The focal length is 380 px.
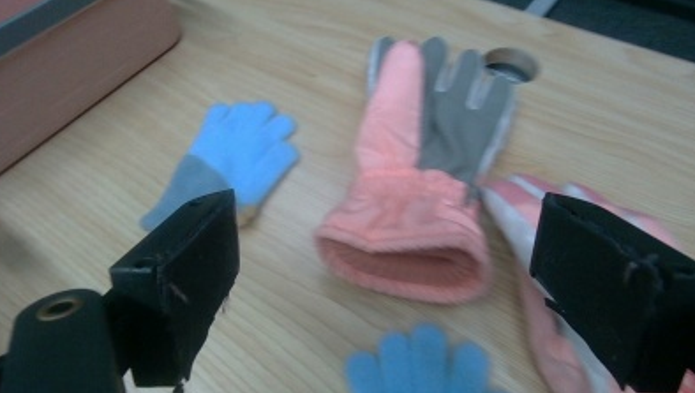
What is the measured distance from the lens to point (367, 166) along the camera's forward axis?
0.797 feet

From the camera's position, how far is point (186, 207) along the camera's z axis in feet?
0.276

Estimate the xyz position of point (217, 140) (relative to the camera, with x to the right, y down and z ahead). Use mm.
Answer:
(-97, -42, 288)

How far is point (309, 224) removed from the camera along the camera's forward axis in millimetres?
260

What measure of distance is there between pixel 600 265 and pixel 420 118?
192 millimetres

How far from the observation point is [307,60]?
0.352m

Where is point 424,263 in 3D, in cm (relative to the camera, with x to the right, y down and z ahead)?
(4.3, 3.8, 21.5)

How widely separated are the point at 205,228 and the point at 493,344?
19.2 cm

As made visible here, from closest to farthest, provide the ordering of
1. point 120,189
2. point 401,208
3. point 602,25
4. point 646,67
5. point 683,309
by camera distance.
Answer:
point 683,309, point 401,208, point 120,189, point 646,67, point 602,25

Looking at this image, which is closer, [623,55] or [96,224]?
[96,224]

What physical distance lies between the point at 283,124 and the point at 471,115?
0.142m

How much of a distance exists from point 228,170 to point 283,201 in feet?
0.148

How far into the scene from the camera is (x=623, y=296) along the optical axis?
0.222 feet

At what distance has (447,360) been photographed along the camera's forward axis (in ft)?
0.684

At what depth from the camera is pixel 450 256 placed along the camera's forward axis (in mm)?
208

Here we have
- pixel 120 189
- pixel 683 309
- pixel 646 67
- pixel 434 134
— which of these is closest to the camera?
pixel 683 309

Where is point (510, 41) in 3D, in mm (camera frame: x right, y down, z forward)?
(153, -146, 359)

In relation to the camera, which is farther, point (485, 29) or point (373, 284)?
point (485, 29)

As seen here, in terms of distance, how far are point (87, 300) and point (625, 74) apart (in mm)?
408

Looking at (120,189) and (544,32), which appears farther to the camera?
(544,32)

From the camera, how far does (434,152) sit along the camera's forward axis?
24.4cm

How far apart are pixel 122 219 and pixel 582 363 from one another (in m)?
0.287

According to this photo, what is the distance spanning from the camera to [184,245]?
0.070 m
